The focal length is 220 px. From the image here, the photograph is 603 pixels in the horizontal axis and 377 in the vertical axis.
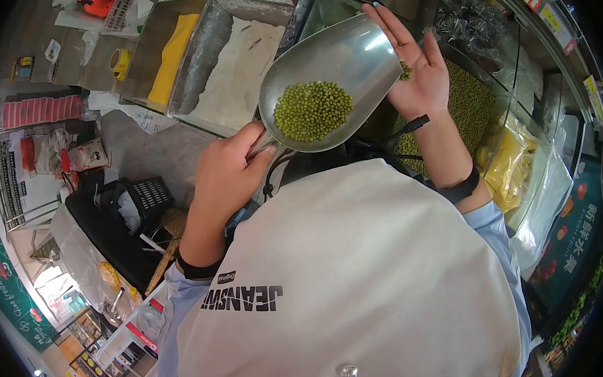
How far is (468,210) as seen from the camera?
215mm

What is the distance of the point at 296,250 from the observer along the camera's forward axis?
0.501 feet

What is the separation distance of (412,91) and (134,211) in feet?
5.682

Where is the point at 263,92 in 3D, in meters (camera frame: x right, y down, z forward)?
(-0.041, -0.106, 0.218)

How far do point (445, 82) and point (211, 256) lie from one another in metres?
0.336

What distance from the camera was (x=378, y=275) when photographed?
0.462 feet

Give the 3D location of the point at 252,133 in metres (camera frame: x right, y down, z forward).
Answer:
(-0.051, -0.056, 0.212)

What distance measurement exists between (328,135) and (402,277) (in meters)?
0.182

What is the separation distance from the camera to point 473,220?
0.682 feet

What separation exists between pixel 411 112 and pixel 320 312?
219 mm

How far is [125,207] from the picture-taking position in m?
1.225

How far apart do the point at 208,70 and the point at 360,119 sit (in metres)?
0.620

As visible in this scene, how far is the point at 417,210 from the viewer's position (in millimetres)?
153

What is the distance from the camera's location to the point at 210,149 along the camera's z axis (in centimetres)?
20.1

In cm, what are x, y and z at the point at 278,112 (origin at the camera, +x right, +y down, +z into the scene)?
(-2.7, -9.1, 24.5)

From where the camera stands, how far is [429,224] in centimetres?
14.7

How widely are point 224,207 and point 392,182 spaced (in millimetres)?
168

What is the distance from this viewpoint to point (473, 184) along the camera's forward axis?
0.210 metres
